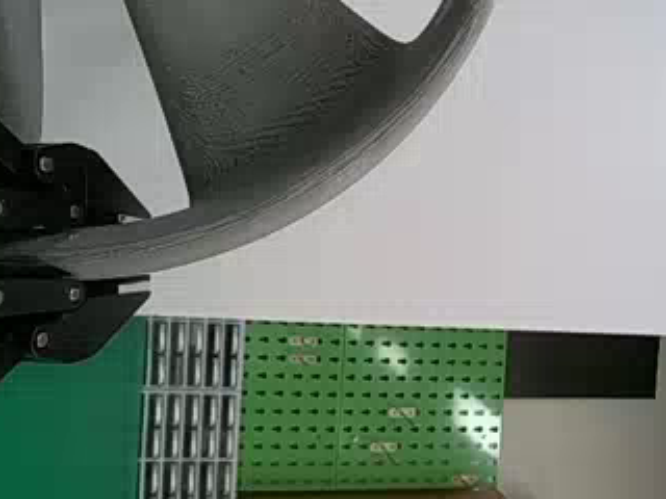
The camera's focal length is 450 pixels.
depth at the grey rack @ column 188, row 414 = 104 cm
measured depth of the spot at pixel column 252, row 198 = 12 cm
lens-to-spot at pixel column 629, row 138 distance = 43 cm
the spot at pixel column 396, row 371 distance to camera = 127 cm
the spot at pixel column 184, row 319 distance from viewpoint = 104 cm
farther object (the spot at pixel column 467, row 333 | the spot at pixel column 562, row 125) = the spot at pixel column 467, row 333
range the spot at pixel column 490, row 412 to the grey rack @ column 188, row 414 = 85 cm
